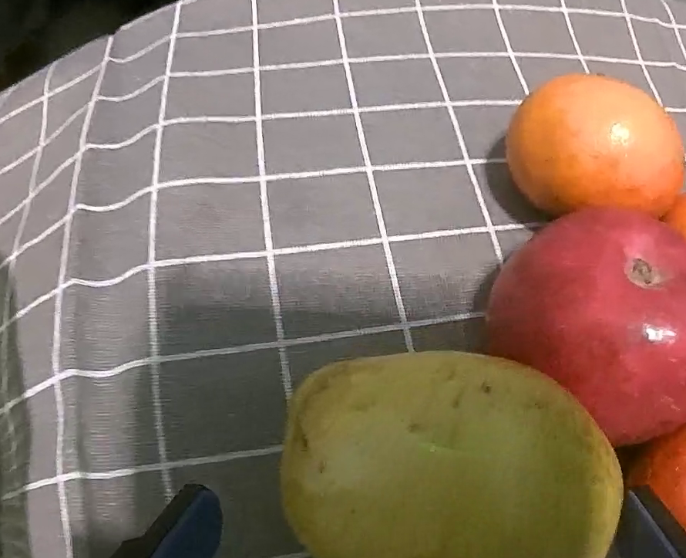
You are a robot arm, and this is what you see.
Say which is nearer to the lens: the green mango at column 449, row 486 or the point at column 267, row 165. the green mango at column 449, row 486
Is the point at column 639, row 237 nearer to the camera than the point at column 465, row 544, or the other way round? the point at column 465, row 544
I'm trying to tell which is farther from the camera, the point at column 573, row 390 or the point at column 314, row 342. the point at column 314, row 342
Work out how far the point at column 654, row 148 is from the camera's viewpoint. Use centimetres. ~12.3 cm
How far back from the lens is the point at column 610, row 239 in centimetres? ~10.7 cm
